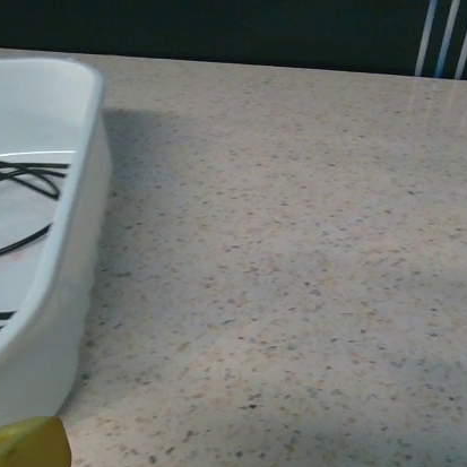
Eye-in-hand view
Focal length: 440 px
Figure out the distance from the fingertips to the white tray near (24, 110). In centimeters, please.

29.2 centimeters.

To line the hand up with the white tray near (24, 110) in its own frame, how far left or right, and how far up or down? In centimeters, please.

Left: 16.9 centimeters, then up: 4.3 centimeters.

